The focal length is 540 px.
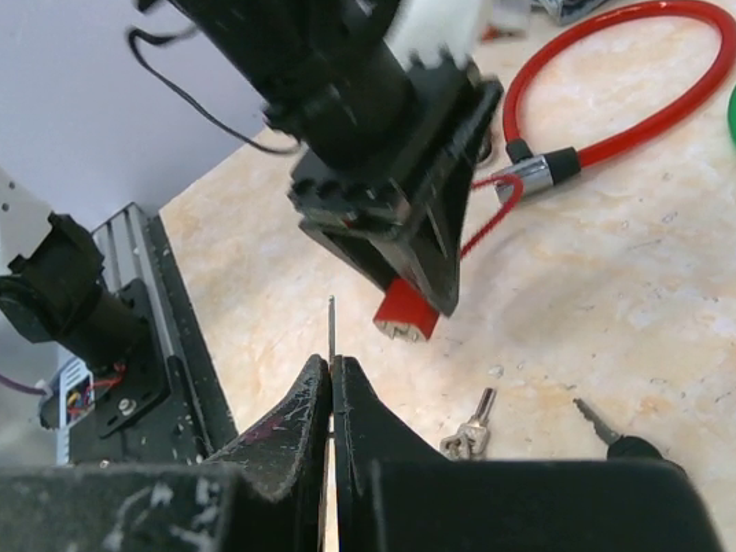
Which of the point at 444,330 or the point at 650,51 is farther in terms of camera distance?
the point at 650,51

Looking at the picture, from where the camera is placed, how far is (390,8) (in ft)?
0.65

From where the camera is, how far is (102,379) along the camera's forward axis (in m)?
0.47

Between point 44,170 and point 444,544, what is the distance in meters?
0.80

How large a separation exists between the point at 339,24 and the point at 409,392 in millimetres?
218

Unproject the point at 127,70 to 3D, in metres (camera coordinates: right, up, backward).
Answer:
(-0.304, 0.259, -0.673)

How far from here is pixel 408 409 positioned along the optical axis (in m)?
0.33

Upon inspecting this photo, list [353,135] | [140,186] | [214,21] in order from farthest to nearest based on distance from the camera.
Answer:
[140,186] → [353,135] → [214,21]

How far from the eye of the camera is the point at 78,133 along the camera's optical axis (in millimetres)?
684

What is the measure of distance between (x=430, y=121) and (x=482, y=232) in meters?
0.17

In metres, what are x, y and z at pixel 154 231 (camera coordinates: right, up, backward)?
(-0.279, 0.058, -0.695)

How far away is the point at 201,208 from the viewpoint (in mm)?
647

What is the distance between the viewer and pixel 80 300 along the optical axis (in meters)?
0.44

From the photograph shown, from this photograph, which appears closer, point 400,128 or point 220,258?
point 400,128

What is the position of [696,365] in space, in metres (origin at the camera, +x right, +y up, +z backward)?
(0.166, -0.046, -0.274)

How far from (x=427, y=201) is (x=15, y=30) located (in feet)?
2.01

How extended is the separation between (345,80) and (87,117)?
1.936ft

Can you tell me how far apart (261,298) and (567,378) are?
0.27 metres

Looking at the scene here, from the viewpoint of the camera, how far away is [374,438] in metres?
0.09

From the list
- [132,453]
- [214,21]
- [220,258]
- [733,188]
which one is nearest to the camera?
[214,21]

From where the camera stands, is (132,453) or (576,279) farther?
(132,453)

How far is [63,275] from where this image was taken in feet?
1.38

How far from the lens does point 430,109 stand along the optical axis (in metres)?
0.24
